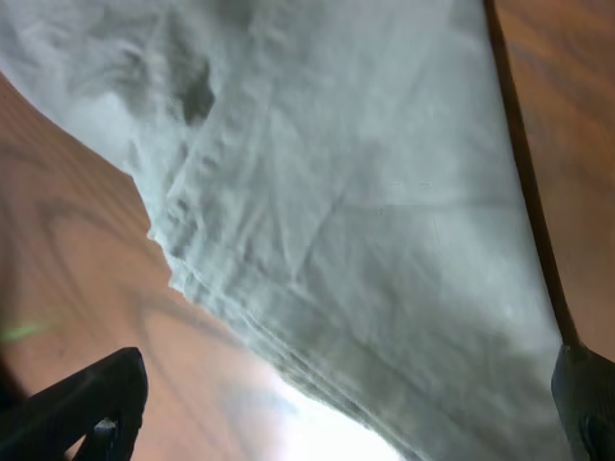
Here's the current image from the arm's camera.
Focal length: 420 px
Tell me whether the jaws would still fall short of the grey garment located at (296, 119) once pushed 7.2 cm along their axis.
Yes

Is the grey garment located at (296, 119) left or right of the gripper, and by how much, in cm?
Left: 2.4 cm

